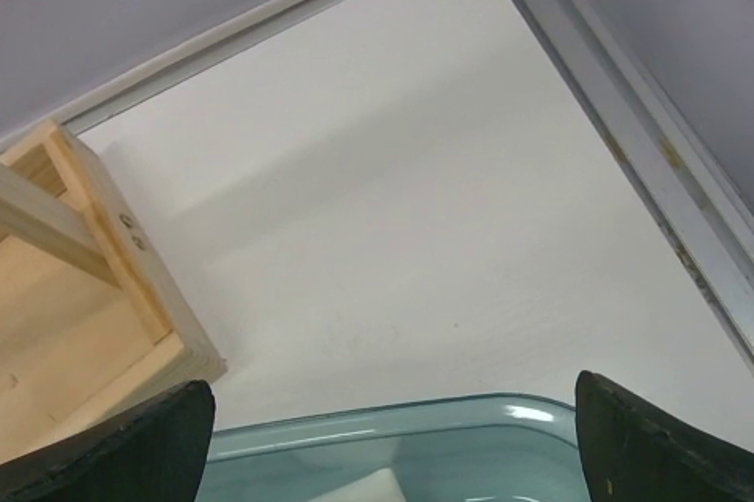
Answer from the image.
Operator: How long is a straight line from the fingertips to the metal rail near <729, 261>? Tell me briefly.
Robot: 308 mm in a straight line.
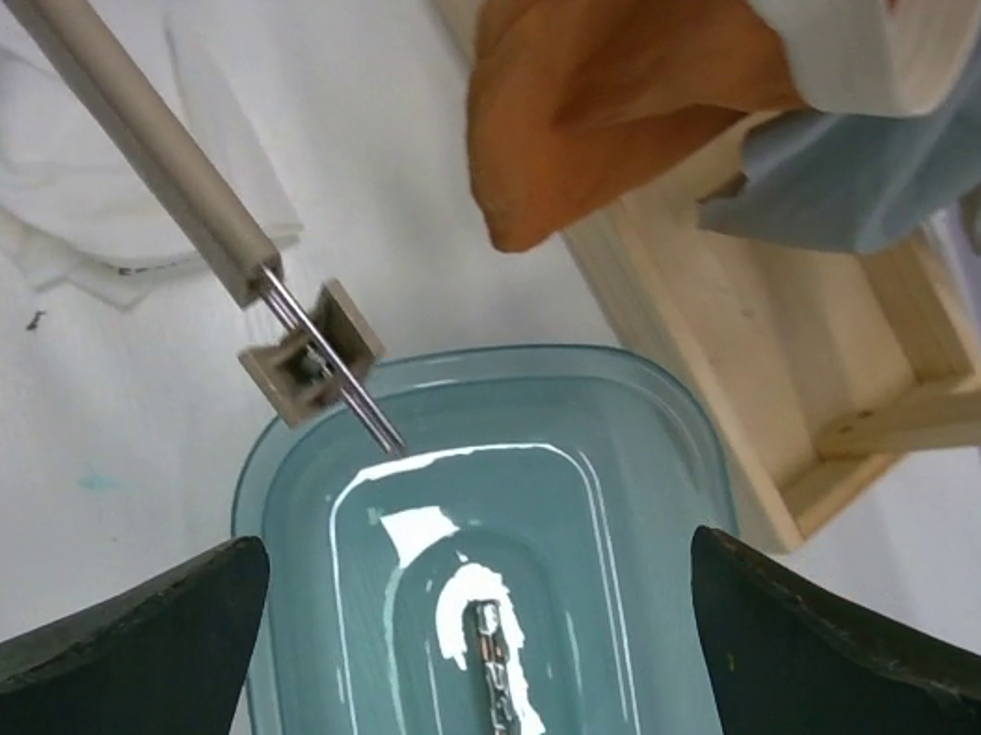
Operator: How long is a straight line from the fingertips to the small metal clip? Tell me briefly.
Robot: 296 mm in a straight line.
